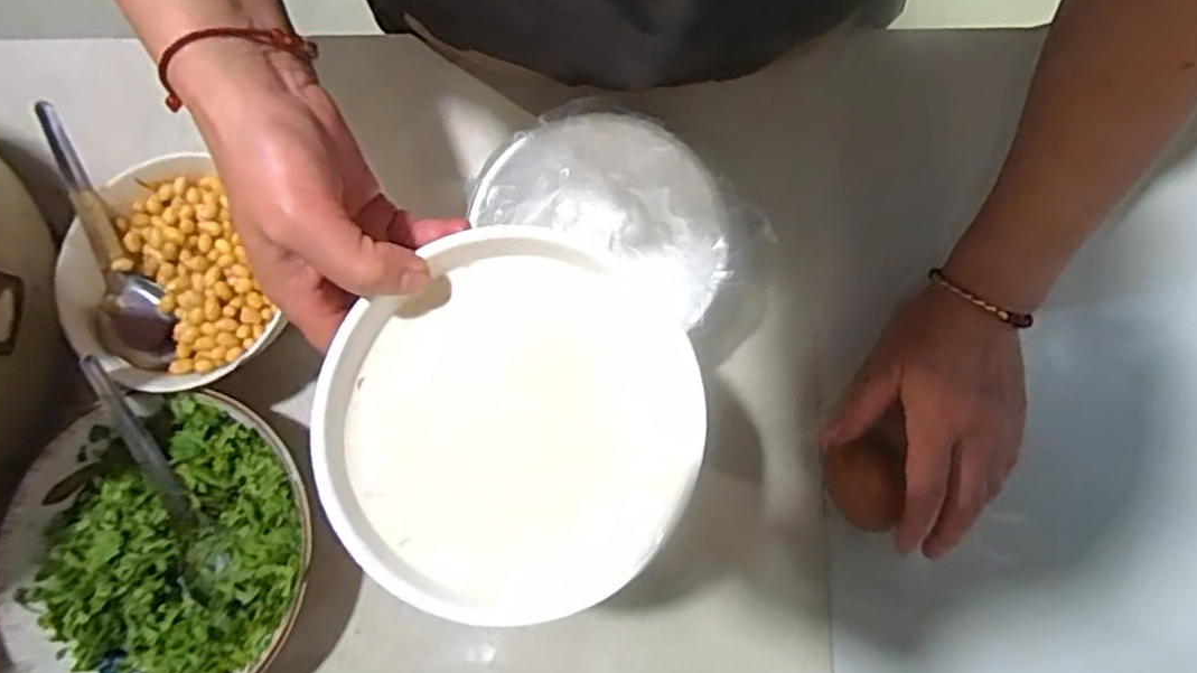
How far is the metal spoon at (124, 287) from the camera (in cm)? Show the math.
Edges: (49, 102), (128, 362)
True span across the view ~ 16.3 cm
Span in the image = sqrt((128 - 49)**2 + (362 - 102)**2) = 272 px
Focal length ~ 700 px
Distance = focal length * true span / span in the image = 700 * 16.3 / 272 = 41.9 cm
